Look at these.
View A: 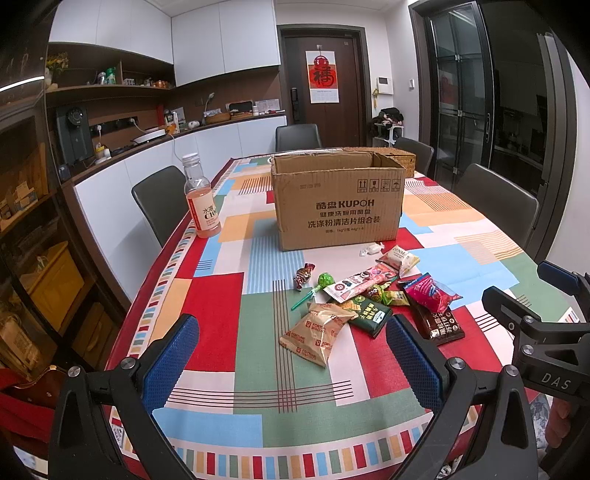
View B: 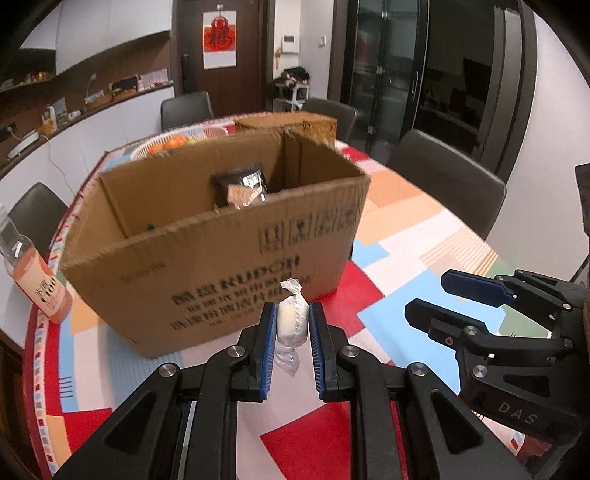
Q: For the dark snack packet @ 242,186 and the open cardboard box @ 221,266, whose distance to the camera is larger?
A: The dark snack packet
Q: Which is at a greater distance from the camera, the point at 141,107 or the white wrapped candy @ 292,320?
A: The point at 141,107
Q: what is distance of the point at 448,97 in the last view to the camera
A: 2079 mm
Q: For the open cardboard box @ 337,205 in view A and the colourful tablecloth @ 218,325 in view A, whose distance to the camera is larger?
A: The open cardboard box
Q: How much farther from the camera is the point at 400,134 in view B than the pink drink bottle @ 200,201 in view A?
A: 866 mm
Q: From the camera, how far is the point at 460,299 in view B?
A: 256 mm
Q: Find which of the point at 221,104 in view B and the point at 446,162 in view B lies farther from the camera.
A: The point at 221,104 in view B
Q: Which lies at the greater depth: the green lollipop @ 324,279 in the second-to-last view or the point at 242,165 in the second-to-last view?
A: The point at 242,165 in the second-to-last view
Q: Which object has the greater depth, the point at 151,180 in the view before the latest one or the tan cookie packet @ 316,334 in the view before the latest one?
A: The point at 151,180 in the view before the latest one
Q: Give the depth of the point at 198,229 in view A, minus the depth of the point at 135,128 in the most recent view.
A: -794 mm
